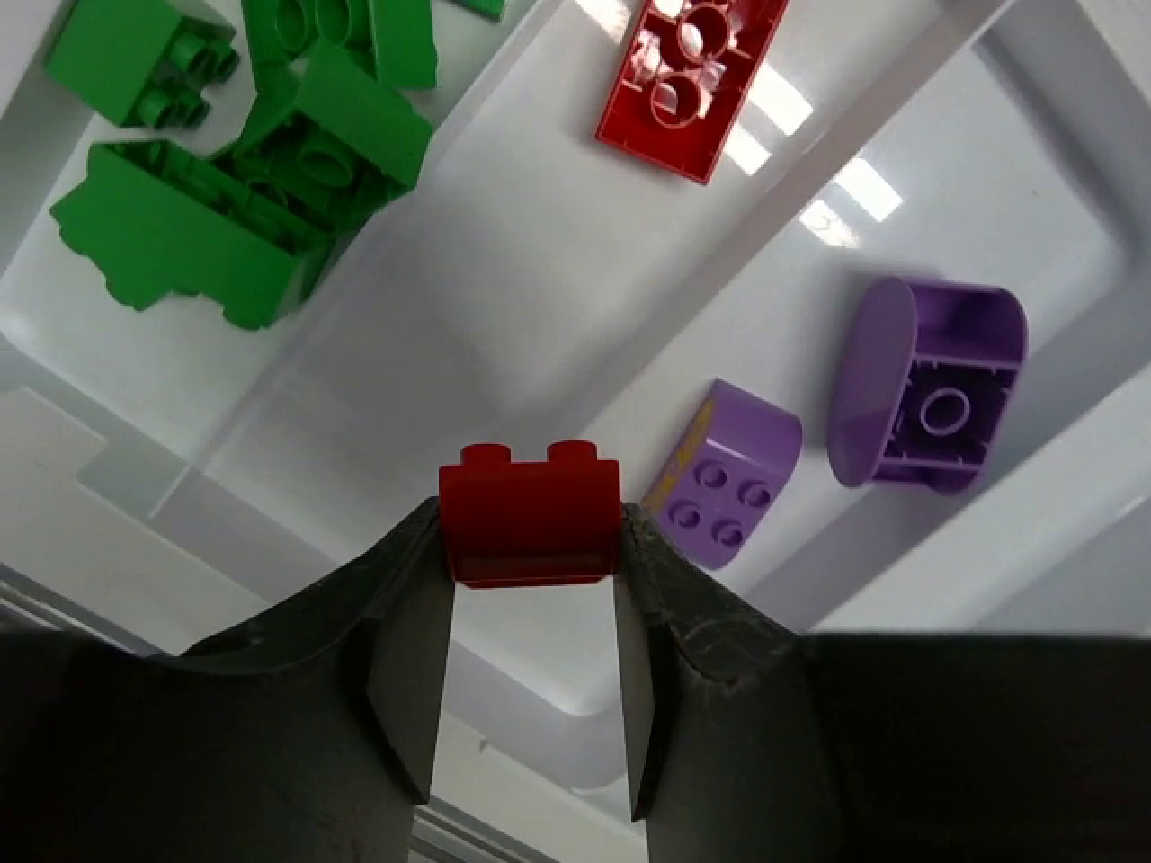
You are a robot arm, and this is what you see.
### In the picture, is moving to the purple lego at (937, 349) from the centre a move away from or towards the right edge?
towards

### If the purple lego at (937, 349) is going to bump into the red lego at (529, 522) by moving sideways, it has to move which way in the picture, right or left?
left

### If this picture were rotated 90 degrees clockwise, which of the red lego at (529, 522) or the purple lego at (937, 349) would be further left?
the red lego

